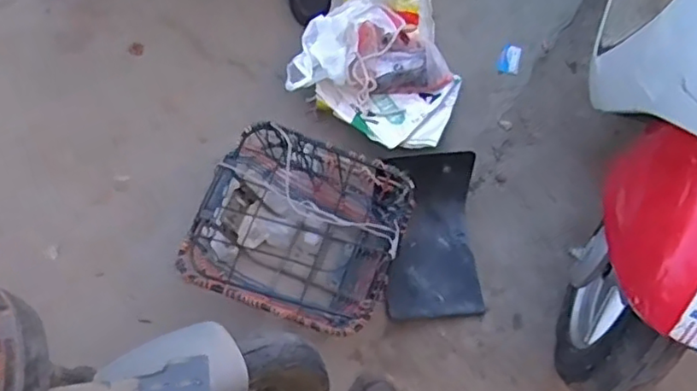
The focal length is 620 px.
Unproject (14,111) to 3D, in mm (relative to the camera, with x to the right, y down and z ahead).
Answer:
(-656, -165, 1185)

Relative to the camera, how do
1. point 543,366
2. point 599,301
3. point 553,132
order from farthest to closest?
point 553,132 > point 543,366 > point 599,301

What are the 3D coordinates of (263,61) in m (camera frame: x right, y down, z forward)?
(-0.173, -0.271, 1.253)

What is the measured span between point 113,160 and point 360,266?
498 millimetres

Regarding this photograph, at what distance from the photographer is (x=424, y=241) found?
3.762 ft

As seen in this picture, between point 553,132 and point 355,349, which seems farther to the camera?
point 553,132

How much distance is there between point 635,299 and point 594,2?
30.70 inches

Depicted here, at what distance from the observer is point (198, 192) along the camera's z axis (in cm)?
116.9

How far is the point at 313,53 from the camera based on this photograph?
1.134m

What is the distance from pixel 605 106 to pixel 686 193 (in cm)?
23.8

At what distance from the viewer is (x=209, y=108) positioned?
1200 millimetres

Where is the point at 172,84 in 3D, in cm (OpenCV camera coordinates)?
(-34.8, -21.8, 120.8)

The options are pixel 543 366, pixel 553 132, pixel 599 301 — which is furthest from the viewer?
pixel 553 132

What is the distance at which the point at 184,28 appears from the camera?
127.4cm

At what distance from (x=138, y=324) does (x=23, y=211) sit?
1.032ft

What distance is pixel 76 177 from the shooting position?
1.128m

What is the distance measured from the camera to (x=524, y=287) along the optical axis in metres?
1.139

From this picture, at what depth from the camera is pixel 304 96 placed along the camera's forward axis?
118.6 centimetres

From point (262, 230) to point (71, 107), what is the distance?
0.449 meters

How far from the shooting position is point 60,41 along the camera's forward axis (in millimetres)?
1222

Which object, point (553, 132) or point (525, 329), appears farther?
point (553, 132)

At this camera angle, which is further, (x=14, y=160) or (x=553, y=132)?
(x=553, y=132)

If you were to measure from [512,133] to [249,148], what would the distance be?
52.9cm
